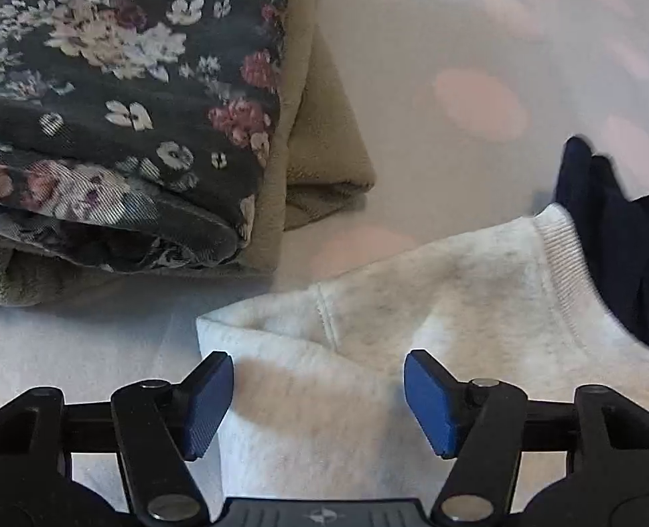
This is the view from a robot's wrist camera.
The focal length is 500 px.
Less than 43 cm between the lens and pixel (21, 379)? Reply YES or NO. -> YES.
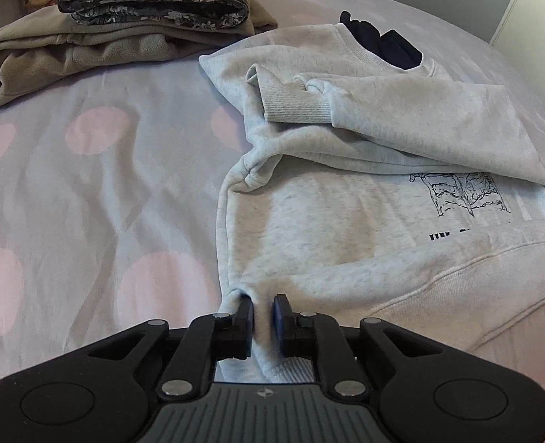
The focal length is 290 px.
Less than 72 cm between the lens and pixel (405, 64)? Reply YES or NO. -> YES.
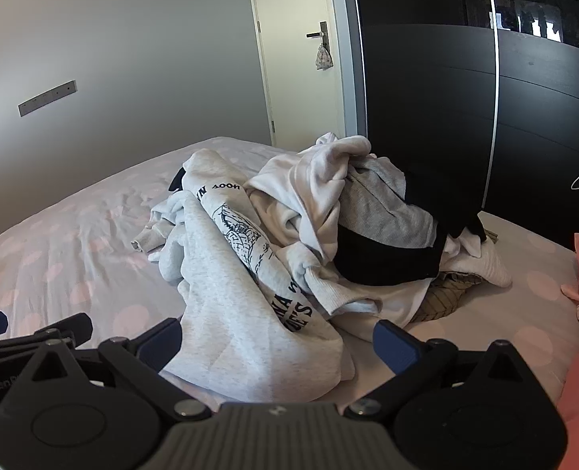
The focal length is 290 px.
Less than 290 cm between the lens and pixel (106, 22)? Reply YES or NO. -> YES.
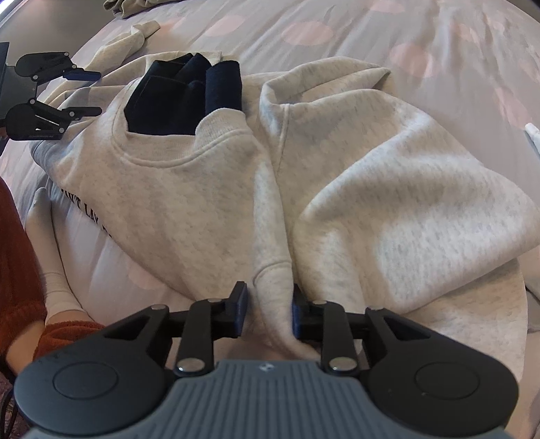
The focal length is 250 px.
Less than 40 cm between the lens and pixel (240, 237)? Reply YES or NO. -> YES.
